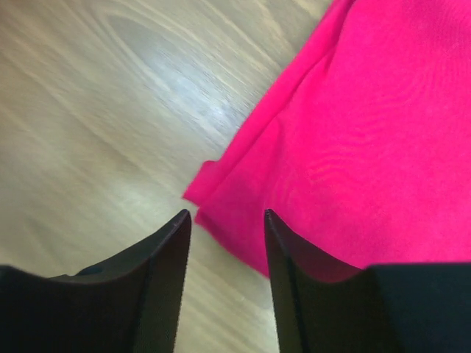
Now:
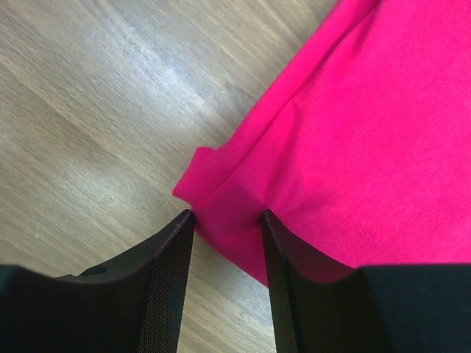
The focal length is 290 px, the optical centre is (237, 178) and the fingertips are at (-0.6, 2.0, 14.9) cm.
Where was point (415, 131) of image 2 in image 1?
[385, 136]
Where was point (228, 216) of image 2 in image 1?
[226, 212]
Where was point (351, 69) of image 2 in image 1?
[322, 87]
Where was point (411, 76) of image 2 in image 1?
[376, 90]
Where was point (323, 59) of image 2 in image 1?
[297, 80]
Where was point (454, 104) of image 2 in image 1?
[417, 111]
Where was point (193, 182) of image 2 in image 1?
[198, 185]
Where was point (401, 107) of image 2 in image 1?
[370, 116]
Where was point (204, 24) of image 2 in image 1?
[203, 60]
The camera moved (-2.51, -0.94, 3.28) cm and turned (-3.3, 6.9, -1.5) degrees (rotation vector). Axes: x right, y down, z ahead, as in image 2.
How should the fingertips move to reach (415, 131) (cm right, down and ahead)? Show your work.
Match in image 1: (385, 136)
Lens distortion: small
With the camera's turn undone = (385, 136) rotated by (3.3, -6.9, 1.5) degrees = (346, 125)
Parallax in x = 346 - 415 = -69 px
Pixels from centre = 346 - 237 = 109 px
Depth = (focal length * move right - pixels from centre * move ahead) / parallax = (290 * (-2.51) - 109 * 3.28) / (-69) = (-727.9 - 357.52) / (-69) = -1085.42 / (-69) = 15.7 cm
Right of the camera = (x - centre x) * depth / focal length = (415 - 237) * 15.7 / 290 = 9.6 cm
Down from the camera = (y - centre y) * depth / focal length = (131 - 178) * 15.7 / 290 = -2.5 cm
Offset = (right, down, depth) - fingertips = (9.6, -2.5, 15.7) - (-0.6, 2.0, 14.9) = (10.2, -4.5, 0.8) cm
Is that point where the fingertips would close? no
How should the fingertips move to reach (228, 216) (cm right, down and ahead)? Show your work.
Match in image 1: (226, 212)
Lens distortion: small
With the camera's turn undone = (226, 212) rotated by (3.3, -6.9, 1.5) degrees = (190, 195)
Parallax in x = 190 - 228 = -38 px
Pixels from centre = 190 - 237 = -47 px
Depth = (focal length * move right - pixels from centre * move ahead) / parallax = (290 * (-2.51) - (-47) * 3.28) / (-38) = (-727.9 - (-154.16)) / (-38) = -573.74 / (-38) = 15.1 cm
Right of the camera = (x - centre x) * depth / focal length = (228 - 237) * 15.1 / 290 = -0.5 cm
Down from the camera = (y - centre y) * depth / focal length = (216 - 178) * 15.1 / 290 = 2.0 cm
Offset = (right, down, depth) - fingertips = (-0.5, 2.0, 15.1) - (-0.6, 2.0, 14.9) = (0.1, 0.0, 0.2) cm
Is that point where the fingertips would close? yes
